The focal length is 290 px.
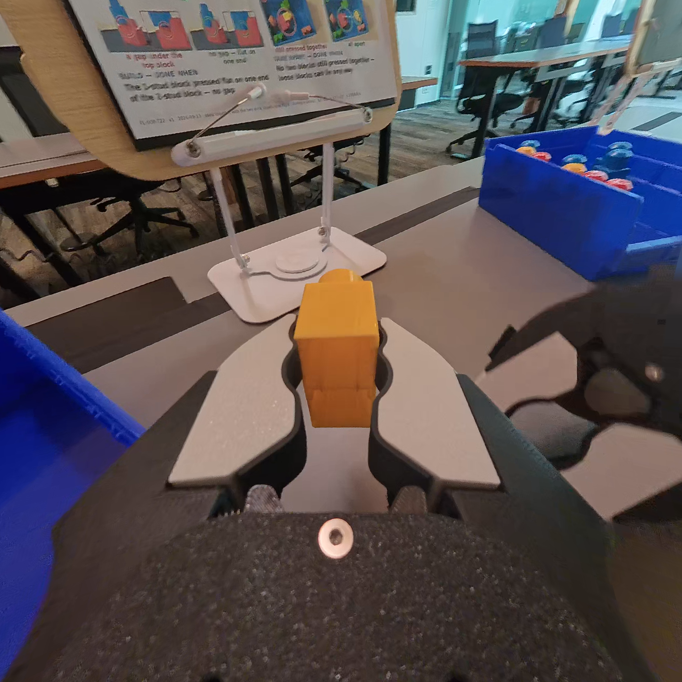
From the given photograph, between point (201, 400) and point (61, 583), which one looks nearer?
point (61, 583)

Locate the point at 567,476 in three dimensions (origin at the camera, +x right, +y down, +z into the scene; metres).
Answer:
(0.104, 0.063, 0.132)

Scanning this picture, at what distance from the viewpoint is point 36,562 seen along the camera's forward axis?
0.18m

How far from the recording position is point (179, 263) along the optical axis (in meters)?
0.44

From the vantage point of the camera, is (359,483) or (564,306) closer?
(564,306)

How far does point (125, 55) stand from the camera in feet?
0.71

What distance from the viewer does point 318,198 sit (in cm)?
243.1

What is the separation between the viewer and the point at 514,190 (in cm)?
43.7

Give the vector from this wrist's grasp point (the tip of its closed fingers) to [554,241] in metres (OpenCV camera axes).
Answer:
(0.294, -0.128, 0.249)

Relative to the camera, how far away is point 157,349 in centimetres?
31.7

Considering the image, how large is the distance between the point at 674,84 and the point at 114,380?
811.9cm

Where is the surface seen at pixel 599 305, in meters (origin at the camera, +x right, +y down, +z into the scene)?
(0.127, -0.018, 0.141)

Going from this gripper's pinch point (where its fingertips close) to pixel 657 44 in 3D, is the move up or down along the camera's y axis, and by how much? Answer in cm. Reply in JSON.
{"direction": "up", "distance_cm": 71.6}

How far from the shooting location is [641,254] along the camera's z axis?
1.051 ft

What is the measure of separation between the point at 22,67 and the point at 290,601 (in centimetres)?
258.0

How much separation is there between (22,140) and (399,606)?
7.533 feet

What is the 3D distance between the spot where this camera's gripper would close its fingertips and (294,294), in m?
0.24

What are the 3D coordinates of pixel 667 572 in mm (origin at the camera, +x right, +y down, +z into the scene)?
(190, 135, 167)

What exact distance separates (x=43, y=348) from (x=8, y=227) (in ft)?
11.60

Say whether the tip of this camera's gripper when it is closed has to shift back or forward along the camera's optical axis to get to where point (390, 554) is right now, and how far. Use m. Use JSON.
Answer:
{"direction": "back", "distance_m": 0.096}

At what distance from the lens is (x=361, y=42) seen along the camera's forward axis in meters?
0.30

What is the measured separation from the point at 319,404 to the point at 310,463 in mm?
120

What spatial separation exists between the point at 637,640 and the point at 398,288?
1.071ft

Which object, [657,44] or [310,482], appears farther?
[657,44]

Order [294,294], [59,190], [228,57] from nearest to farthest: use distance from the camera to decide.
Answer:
[228,57], [294,294], [59,190]

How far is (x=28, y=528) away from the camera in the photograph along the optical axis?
0.649ft

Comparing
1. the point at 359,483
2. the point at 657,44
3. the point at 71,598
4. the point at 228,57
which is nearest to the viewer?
the point at 71,598
